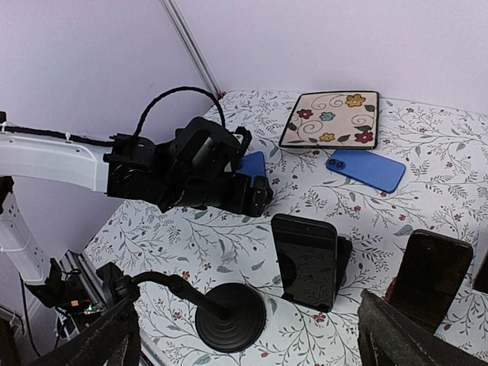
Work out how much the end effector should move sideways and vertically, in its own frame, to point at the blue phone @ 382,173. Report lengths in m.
right 0.243m, down 0.077m
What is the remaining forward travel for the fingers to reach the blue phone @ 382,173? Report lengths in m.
approx. 0.320m
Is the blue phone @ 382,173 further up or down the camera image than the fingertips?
up
